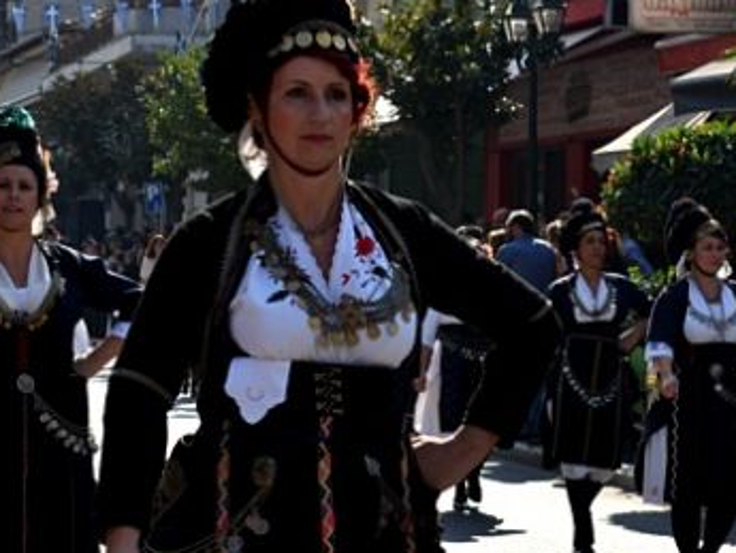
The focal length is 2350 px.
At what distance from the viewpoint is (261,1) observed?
4332 mm

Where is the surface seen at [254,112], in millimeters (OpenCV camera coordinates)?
(-209, -304, 4378)

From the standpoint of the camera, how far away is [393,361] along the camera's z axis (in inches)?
169

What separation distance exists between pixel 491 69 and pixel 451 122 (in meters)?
1.00

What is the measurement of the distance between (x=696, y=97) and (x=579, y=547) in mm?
8186

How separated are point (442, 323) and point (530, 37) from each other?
9070 mm

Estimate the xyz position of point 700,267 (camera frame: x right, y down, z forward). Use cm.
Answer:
(153, -4, 1082)

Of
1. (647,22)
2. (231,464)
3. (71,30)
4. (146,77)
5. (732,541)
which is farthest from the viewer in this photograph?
(71,30)

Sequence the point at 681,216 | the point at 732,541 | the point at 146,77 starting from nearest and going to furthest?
the point at 681,216
the point at 732,541
the point at 146,77

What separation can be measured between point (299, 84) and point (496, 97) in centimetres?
2516

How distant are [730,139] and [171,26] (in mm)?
38116

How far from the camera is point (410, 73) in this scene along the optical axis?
28878 millimetres

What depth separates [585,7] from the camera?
99.3 feet

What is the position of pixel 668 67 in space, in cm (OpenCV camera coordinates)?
(316, -220, 2473)

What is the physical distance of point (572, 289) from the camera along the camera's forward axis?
12581 millimetres

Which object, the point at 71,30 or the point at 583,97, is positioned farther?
the point at 71,30

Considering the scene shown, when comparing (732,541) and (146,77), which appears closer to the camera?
(732,541)

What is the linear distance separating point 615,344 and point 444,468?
8.26 meters

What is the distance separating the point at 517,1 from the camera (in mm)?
23999

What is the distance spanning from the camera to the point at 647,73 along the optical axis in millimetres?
28417

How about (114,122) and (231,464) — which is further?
(114,122)

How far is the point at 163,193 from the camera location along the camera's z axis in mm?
48578

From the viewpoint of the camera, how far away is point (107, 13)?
197 feet
